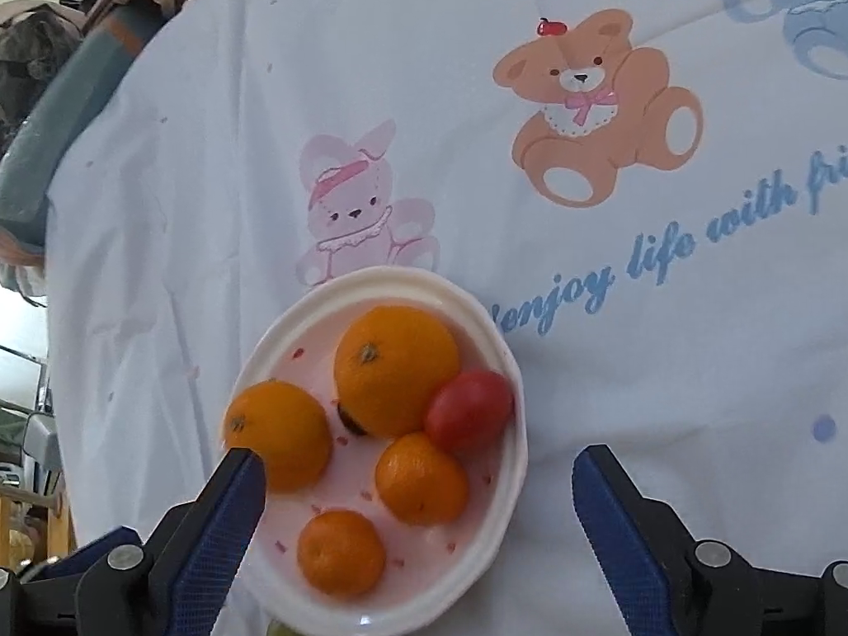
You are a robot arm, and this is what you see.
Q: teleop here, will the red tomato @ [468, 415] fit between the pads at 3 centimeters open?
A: No.
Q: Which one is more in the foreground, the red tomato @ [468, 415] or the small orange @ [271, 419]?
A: The red tomato, by the look of it.
